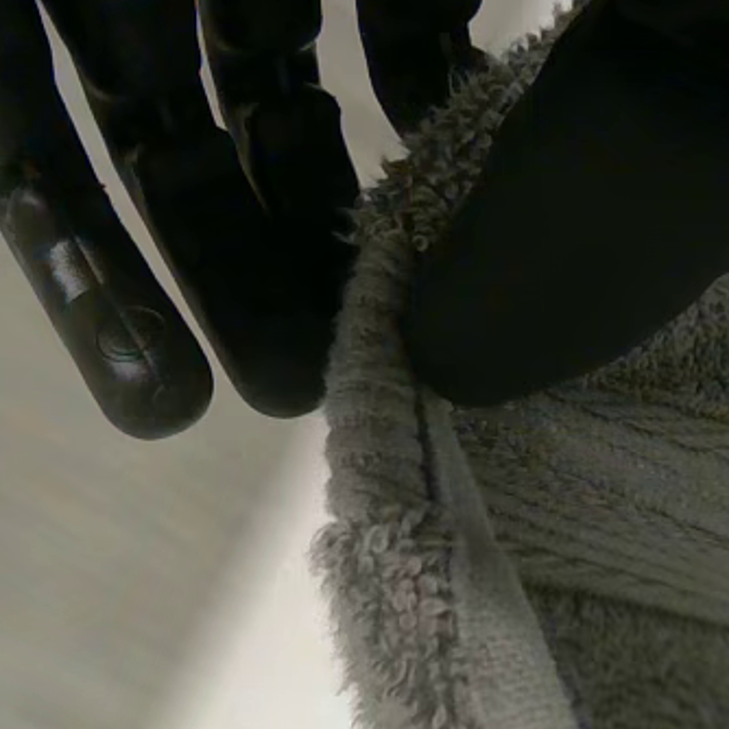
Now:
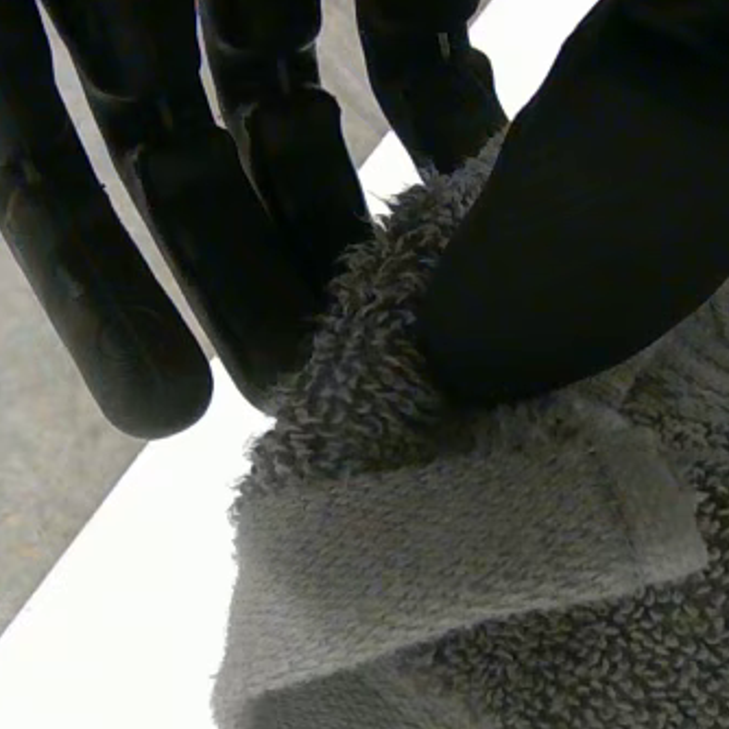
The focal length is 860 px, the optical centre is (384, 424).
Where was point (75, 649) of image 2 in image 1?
[267, 700]
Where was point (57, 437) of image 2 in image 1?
[204, 531]
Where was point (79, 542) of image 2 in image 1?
[236, 611]
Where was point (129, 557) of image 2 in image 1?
[293, 624]
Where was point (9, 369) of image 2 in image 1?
[161, 486]
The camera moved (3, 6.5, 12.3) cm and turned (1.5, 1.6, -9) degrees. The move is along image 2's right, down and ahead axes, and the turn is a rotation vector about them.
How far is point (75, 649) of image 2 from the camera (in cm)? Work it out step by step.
In image 1: (267, 700)
Lens distortion: small
Without the rotation = (267, 700) rotated by (-1.5, -1.6, 9) degrees = (197, 702)
Shift in x = 197 - 75 = 122 px
Pixels from centre = 197 - 384 = -187 px
Depth = (focal length × move right - pixels from centre × move ahead) / shift = (860 × 3 - (-187) × 12.3) / 122 = (2580 - (-2300.1)) / 122 = 4880.1 / 122 = 40.0 cm
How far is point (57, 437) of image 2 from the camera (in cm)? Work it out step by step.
In image 1: (204, 531)
Lens distortion: small
Without the rotation = (204, 531) rotated by (-1.5, -1.6, 9) degrees = (162, 523)
Shift in x = 162 - 57 = 105 px
Pixels from centre = 162 - 384 = -222 px
Depth = (focal length × move right - pixels from centre × move ahead) / shift = (860 × 3 - (-222) × 12.3) / 105 = (2580 - (-2730.6)) / 105 = 5310.6 / 105 = 50.6 cm
